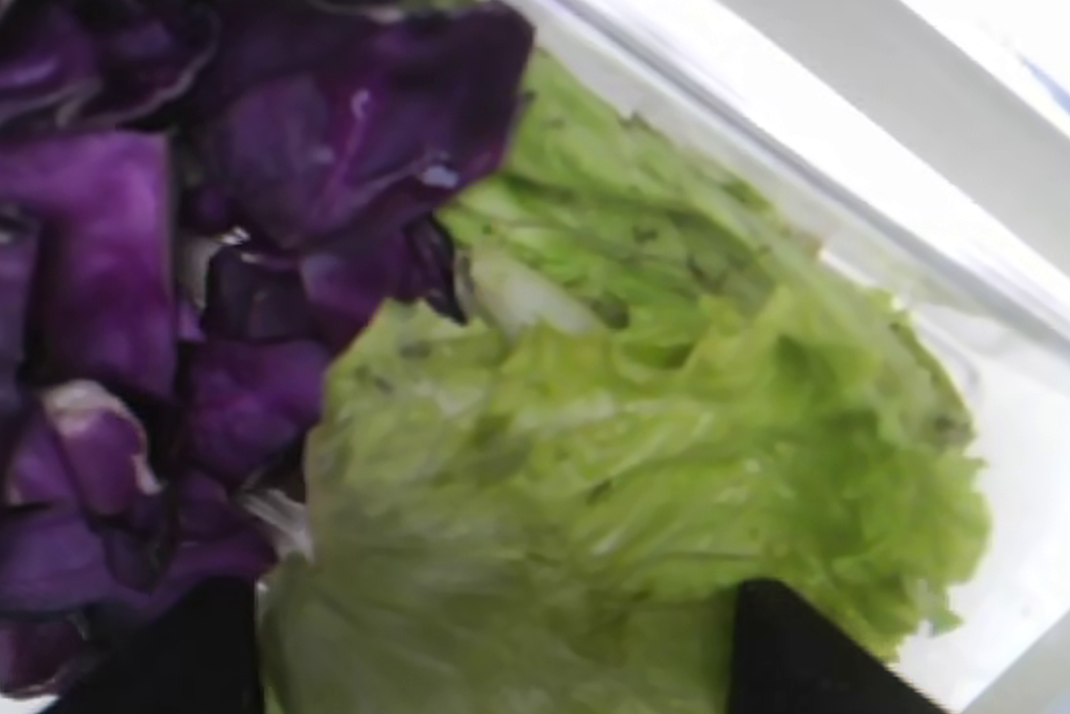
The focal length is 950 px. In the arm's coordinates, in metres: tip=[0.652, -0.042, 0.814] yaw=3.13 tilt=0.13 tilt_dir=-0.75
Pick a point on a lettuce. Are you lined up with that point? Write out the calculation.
Lettuce: at (650, 521)
Spot straight below the gripper: (496, 655)
Error right in the image: about 0.018 m
Error up in the image: about 0.019 m
Image right, in the arm's axes = (cos(yaw), sin(yaw)) = (cos(3.13), sin(3.13)) = (-1.000, 0.012)
Image up, in the arm's axes = (-sin(yaw), cos(yaw)) = (-0.012, -1.000)
Move = error right * image right + error up * image up = 0.018 * (-1.000, 0.012) + 0.019 * (-0.012, -1.000) = (-0.018, -0.019) m
New position = tip + move = (0.652, -0.042) + (-0.018, -0.019) = (0.634, -0.061) m
Distance to move = sqrt((-0.018)^2 + (-0.019)^2) = 0.026 m
Lined up (within 0.02 m)? 0.026 >= 0.02, so no
